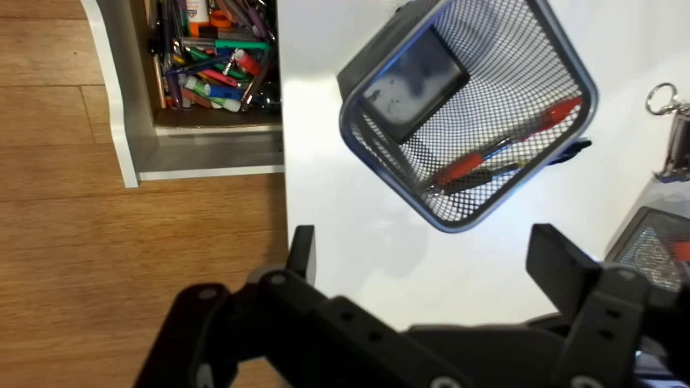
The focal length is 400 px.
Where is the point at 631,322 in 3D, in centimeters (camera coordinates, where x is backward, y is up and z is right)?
(-8.8, -2.8, 6.3)

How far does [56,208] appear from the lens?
1044 millimetres

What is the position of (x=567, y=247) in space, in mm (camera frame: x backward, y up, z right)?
(-133, -17, 74)

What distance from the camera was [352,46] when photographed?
0.27 m

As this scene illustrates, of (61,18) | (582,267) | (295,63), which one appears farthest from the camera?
(61,18)

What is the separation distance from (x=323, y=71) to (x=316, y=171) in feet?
0.24

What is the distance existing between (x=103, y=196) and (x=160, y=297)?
35.6cm

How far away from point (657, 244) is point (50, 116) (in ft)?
3.88

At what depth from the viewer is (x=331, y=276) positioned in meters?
0.35

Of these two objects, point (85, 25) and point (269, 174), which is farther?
point (269, 174)

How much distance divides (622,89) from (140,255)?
119.0 centimetres

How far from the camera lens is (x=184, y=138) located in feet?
2.08

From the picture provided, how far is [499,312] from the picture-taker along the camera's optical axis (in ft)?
1.34

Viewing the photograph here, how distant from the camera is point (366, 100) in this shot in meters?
0.29

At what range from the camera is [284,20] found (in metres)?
0.26

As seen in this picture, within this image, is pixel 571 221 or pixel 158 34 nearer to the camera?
pixel 571 221

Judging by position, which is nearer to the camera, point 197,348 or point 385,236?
point 197,348

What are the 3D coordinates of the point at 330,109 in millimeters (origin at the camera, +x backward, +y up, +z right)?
(-289, 64, -13)

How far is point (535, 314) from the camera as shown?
419 millimetres

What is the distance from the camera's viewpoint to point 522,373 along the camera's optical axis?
8.2 centimetres

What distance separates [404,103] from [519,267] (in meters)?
0.21

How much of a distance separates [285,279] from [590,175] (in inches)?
13.22

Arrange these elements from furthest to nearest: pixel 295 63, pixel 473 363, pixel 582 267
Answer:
1. pixel 295 63
2. pixel 582 267
3. pixel 473 363
